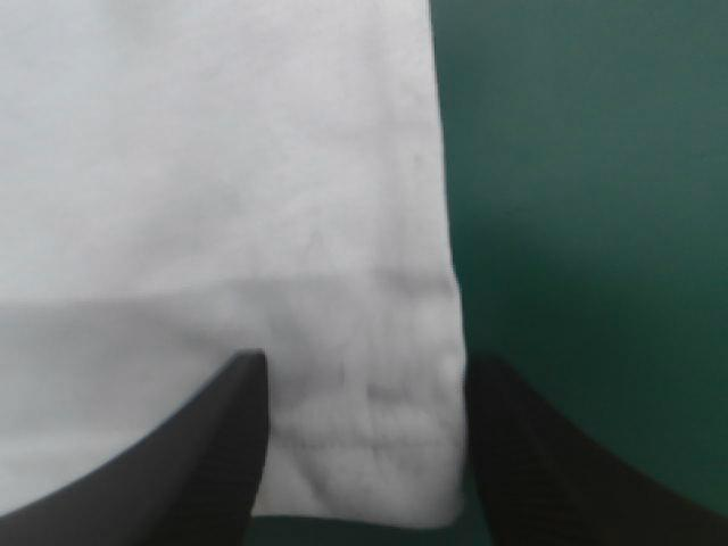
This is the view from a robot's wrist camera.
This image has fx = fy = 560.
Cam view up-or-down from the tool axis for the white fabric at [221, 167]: up
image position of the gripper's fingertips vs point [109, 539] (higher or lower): higher
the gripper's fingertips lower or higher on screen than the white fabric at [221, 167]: lower
